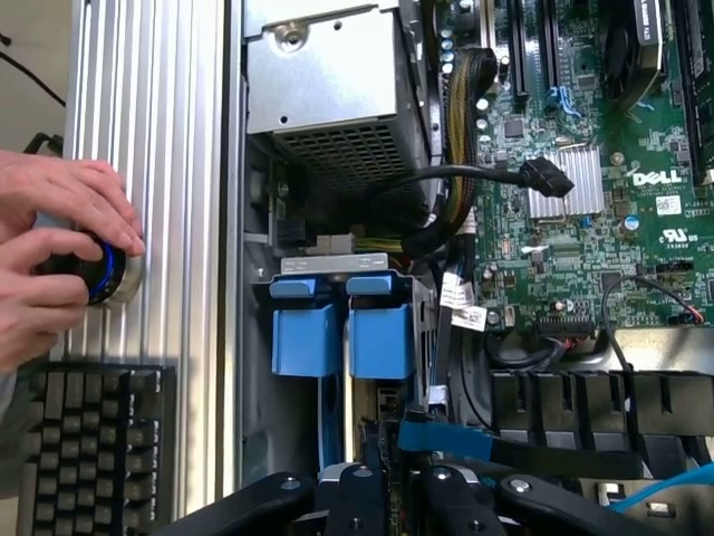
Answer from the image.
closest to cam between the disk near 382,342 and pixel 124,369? the disk near 382,342
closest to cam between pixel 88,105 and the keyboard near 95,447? the keyboard near 95,447
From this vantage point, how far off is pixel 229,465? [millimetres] approx. 162 millimetres
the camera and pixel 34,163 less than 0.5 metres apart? yes
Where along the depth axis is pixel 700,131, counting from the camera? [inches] approx. 10.4 inches
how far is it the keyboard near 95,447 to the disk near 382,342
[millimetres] approx. 292 millimetres
